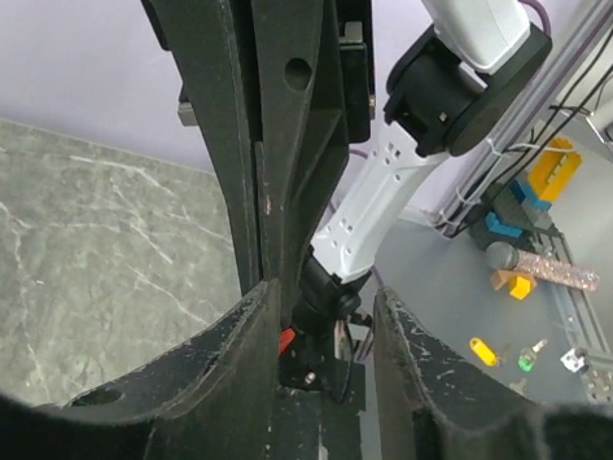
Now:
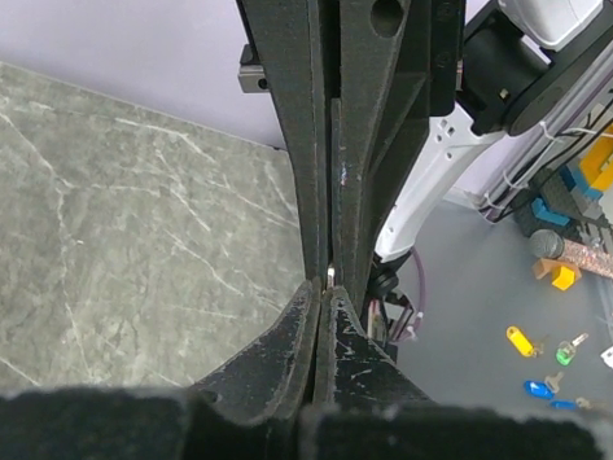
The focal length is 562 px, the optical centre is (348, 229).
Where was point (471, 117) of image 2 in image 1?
[415, 140]
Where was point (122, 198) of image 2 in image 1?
[81, 236]
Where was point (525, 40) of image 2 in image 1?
[462, 65]
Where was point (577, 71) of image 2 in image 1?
[511, 92]
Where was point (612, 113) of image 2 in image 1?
[553, 128]
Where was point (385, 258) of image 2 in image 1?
[345, 279]
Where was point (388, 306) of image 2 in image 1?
[353, 327]
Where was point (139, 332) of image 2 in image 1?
[105, 369]
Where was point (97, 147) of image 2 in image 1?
[53, 185]
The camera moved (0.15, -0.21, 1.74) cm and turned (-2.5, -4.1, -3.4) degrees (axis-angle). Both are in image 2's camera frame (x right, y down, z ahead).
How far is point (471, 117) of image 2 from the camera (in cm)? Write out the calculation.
Match in image 1: (415, 140)
Lens distortion: small
With the camera's turn undone = (415, 140) rotated by (2.5, 4.1, 3.4) degrees = (463, 119)
Disparity in x = 463 - 471 = -8 px, too small to triangulate
Depth by eye ≈ 48.9 cm
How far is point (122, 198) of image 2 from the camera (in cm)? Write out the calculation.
Match in image 1: (81, 236)
Lens distortion: small
With the camera's turn undone = (81, 236) rotated by (2.5, 4.1, 3.4) degrees = (129, 197)
Disparity in x = 129 - 122 = 7 px, too small to triangulate
Depth by eye ≈ 72.3 cm
